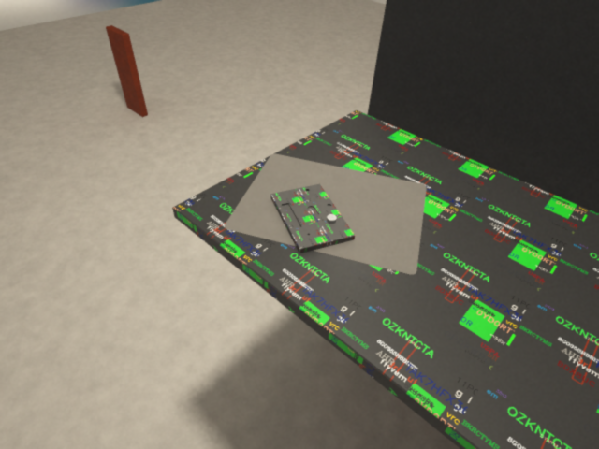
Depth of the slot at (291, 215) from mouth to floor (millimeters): 4
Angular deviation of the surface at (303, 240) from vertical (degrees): 90
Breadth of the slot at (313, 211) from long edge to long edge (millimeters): 15
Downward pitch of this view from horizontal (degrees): 43
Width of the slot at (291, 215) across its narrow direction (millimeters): 15
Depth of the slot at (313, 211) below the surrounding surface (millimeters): 3
